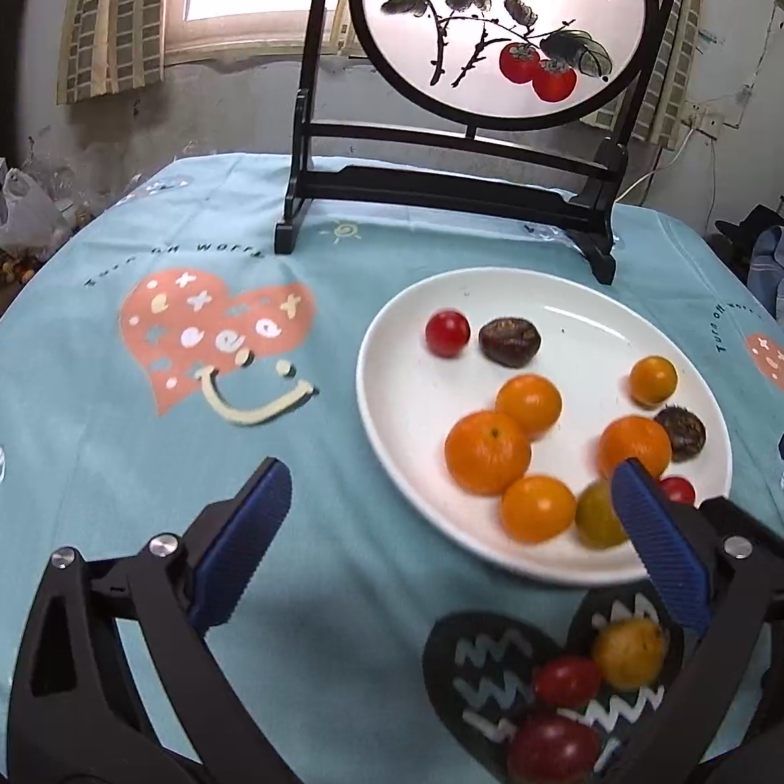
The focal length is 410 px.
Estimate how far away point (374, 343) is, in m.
0.247
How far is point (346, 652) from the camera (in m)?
0.139
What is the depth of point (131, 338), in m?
0.225
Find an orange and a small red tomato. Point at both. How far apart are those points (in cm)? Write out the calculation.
Orange: pixel (488, 450), depth ≈ 19.6 cm
Small red tomato: pixel (447, 332), depth ≈ 27.4 cm
Gap in the image plane ≈ 6.3 cm
Depth gap = 27.4 - 19.6 = 7.8 cm
Total distance = √(gap in the image plane² + depth gap²) = √(6.3² + 7.8²) = 10.0 cm
